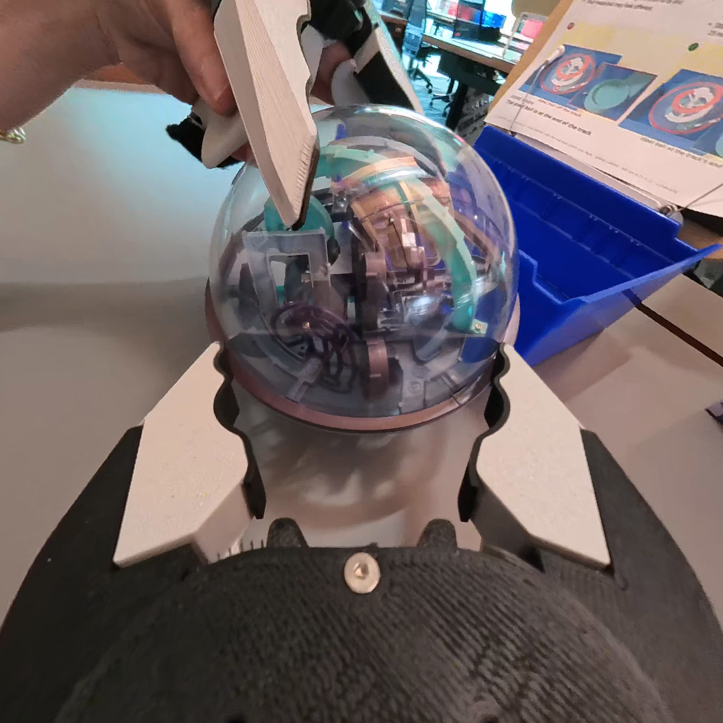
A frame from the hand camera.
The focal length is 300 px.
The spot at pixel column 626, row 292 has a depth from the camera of 20.1 cm.
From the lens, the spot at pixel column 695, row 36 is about 27.3 cm away.
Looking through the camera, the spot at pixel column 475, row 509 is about 7.1 cm away.
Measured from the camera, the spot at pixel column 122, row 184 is 33.5 cm away.
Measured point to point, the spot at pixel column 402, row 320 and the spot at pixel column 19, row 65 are 21.7 cm apart.
